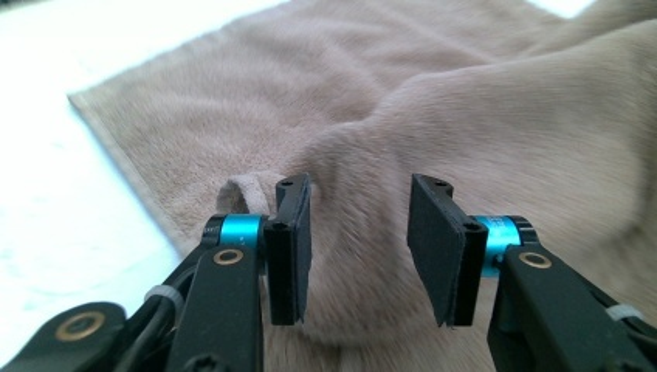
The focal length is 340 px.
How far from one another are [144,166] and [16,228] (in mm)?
62

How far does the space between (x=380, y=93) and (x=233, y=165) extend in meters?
0.11

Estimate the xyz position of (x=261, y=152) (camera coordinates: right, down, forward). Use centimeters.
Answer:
(-3.9, -1.9, 19.2)

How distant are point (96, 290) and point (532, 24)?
1.169 ft

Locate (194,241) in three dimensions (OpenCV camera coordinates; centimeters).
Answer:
(-6.5, 2.6, 16.1)

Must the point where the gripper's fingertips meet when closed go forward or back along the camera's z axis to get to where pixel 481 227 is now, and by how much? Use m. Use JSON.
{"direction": "back", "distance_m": 0.038}

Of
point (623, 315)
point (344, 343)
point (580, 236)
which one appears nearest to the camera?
point (623, 315)

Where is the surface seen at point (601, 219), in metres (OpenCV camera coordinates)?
(0.133, 0.016, 0.162)

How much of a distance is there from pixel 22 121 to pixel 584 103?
1.023 feet

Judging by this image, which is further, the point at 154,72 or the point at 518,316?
the point at 154,72

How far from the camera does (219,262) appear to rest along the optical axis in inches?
2.76

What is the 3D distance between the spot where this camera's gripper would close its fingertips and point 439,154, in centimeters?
7.9

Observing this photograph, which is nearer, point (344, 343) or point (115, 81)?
point (344, 343)

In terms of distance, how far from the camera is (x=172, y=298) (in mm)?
67

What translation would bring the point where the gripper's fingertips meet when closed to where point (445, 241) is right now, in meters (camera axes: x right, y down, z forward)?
(0.019, 0.006, -0.031)

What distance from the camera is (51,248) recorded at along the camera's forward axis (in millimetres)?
155

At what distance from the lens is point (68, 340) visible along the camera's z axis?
0.05 metres

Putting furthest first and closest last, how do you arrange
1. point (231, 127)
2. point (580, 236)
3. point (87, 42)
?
1. point (87, 42)
2. point (231, 127)
3. point (580, 236)

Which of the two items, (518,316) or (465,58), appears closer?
(518,316)

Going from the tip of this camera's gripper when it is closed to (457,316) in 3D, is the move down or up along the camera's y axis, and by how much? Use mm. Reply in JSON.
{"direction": "down", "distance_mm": 23}

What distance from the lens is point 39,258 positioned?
0.500 feet

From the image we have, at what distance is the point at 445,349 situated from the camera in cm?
12.7

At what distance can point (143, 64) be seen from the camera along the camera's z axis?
8.88 inches

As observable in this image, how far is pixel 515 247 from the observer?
0.07m

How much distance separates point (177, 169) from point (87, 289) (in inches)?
2.71

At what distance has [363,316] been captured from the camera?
0.429 feet

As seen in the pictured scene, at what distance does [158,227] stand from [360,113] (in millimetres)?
132
